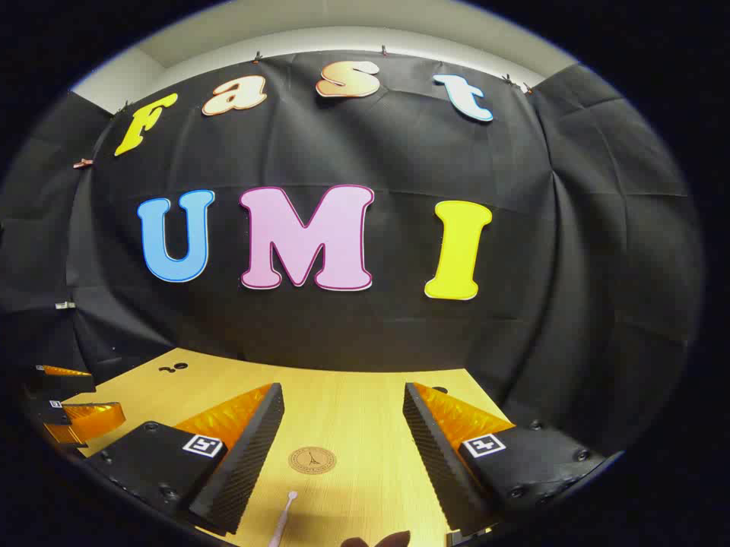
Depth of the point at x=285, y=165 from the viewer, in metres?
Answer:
Close to 0.584 m.
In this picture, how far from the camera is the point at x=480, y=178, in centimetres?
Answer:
About 62.4 cm from the camera.
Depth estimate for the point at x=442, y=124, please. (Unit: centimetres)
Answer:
About 59.2 cm.
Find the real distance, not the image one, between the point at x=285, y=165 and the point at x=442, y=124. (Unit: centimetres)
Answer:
Roughly 49.4 cm in a straight line.
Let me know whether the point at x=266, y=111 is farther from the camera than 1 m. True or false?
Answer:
False.
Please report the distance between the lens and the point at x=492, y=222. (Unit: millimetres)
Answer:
Depth: 646 mm.
